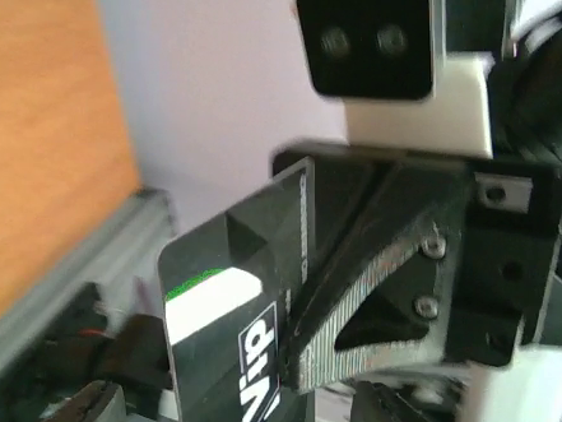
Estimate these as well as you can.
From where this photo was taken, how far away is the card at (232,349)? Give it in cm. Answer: 9.8
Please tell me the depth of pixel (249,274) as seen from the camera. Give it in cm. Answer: 9.9
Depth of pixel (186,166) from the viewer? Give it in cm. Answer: 70.3
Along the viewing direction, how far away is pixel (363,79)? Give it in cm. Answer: 16.3
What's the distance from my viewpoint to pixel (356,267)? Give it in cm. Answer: 13.0
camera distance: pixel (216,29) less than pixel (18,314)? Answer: no
